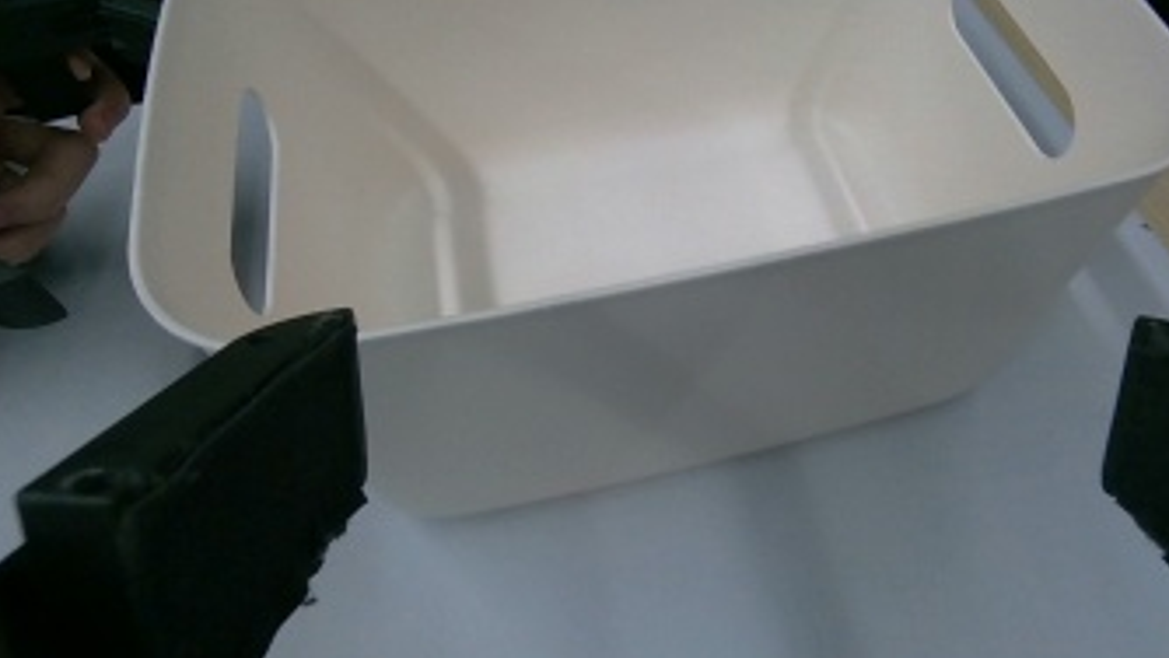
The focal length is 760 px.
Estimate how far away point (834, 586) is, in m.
0.26
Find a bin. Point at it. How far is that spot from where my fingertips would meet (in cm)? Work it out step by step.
Where the fingertips would meet: at (716, 334), depth ≈ 11.2 cm
Bin: at (652, 208), depth ≈ 35.1 cm
Forward = object depth − fingertip depth = 35.1 − 11.2 = 23.9 cm
Right of the fingertips ≈ -1.0 cm
Down from the fingertips ≈ -4.1 cm
Distance = √(forward² + right² + down²) = √(23.9² + (-1.0)² + (-4.1)²) = 24.3 cm
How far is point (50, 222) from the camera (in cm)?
29.5
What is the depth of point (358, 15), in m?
0.28
